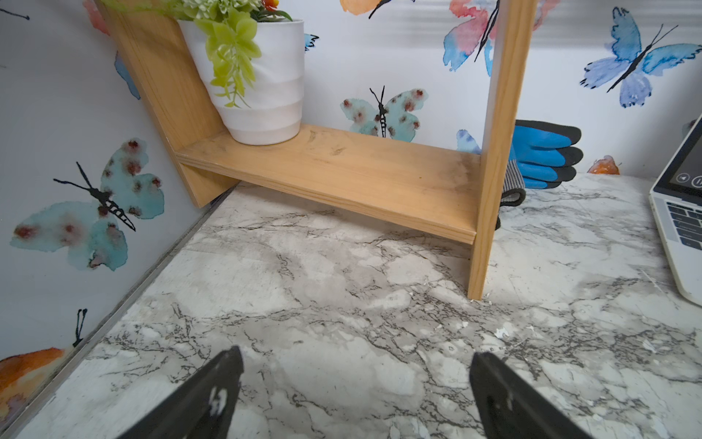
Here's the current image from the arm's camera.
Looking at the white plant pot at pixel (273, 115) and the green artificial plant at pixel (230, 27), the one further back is the white plant pot.
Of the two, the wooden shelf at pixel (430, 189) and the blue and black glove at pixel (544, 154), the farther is the blue and black glove.
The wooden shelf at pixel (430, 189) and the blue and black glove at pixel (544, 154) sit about 23.1 cm from each other.
